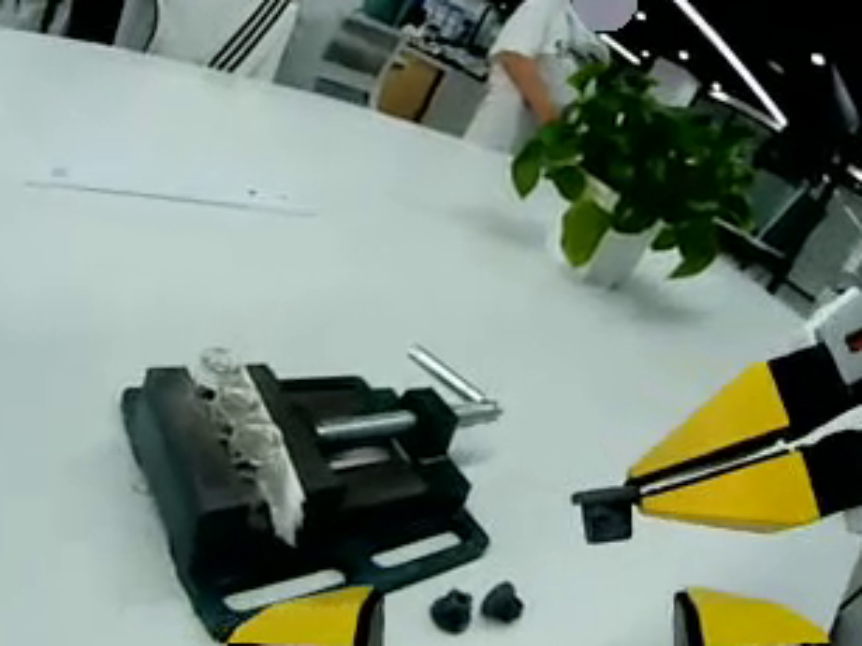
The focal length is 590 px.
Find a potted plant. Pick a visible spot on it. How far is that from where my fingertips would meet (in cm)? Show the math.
Where the fingertips would meet: pixel (534, 619), depth ≈ 11.6 cm
Potted plant: pixel (650, 172), depth ≈ 76.6 cm
Ahead = object depth − fingertip depth = 76.6 − 11.6 = 65.0 cm
Right of the fingertips ≈ 17.5 cm
Down from the fingertips ≈ -28.7 cm
Distance = √(ahead² + right² + down²) = √(65.0² + 17.5² + (-28.7)²) = 73.2 cm
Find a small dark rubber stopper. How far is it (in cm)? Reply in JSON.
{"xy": [501, 602], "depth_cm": 25.4}
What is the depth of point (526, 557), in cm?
30.4
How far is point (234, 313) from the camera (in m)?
0.359
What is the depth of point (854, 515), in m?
0.146
